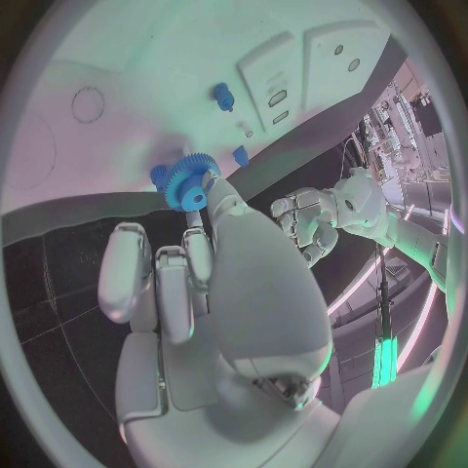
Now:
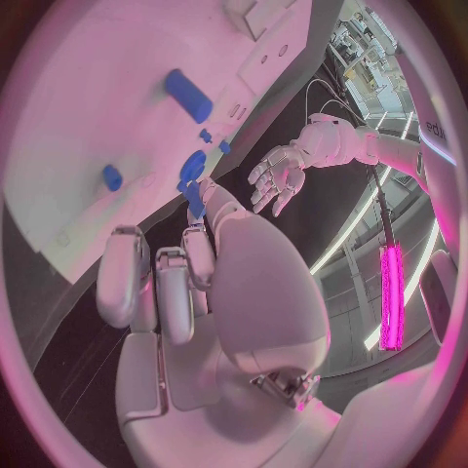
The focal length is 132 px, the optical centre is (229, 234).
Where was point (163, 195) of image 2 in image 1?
[126, 170]
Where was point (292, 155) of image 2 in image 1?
[326, 205]
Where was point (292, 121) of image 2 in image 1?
[310, 180]
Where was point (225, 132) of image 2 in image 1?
[250, 133]
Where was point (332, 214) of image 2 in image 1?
[324, 290]
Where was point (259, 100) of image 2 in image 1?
[300, 123]
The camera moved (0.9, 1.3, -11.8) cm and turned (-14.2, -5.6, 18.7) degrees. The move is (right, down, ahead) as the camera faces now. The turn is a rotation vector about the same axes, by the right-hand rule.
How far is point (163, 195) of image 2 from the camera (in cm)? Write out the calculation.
In image 1: (126, 170)
Lens distortion: too large to triangulate
Depth by eye ≈ 22.8 cm
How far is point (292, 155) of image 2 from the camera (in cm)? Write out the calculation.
In image 1: (326, 205)
Lens distortion: too large to triangulate
Depth by eye ≈ 26.4 cm
